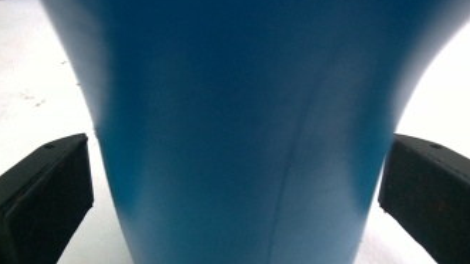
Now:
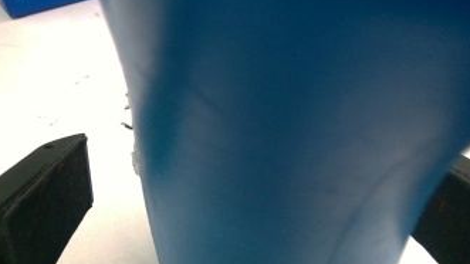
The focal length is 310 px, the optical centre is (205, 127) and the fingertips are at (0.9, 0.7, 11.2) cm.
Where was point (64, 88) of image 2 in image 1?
[51, 69]
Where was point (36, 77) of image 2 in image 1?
[22, 58]
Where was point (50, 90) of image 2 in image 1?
[37, 71]
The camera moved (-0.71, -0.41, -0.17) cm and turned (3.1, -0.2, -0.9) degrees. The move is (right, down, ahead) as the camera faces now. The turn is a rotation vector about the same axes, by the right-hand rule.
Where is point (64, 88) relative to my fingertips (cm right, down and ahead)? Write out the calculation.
Same point in image 1: (51, 69)
Lens distortion: small
Corrected for the turn = (51, 69) rotated by (-3.1, 0.2, 0.9) degrees = (54, 84)
Parallax in x = 54 − 64 = -10 px
Pixels from centre = 54 − 205 = -151 px
Depth = (focal length × move right − pixels from centre × move ahead) / parallax = (310 × (-0.71) − (-151) × (-0.17)) / (-10) = (-220.1 − 25.67) / (-10) = -245.77 / (-10) = 24.6 cm
Right of the camera = (x − centre x) × depth / focal length = (64 − 205) × 24.6 / 310 = -11.2 cm
Down from the camera = (y − centre y) × depth / focal length = (88 − 127) × 24.6 / 310 = -3.1 cm
Offset = (right, down, depth) − fingertips = (-11.2, -3.1, 24.6) − (0.9, 0.7, 11.2) = (-12.1, -3.8, 13.4) cm
Between the fingers? no
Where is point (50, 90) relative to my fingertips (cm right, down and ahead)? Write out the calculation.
Same point in image 1: (37, 71)
Lens distortion: small
Corrected for the turn = (37, 71) rotated by (-3.1, 0.2, 0.9) degrees = (41, 86)
Parallax in x = 41 − 50 = -9 px, too small to triangulate
Depth by eye ≈ 25.5 cm
Right of the camera ≈ -12.9 cm
Down from the camera ≈ -3.1 cm
Offset = (right, down, depth) − fingertips = (-12.9, -3.1, 25.5) − (0.9, 0.7, 11.2) = (-13.8, -3.8, 14.3) cm
Between the fingers? no
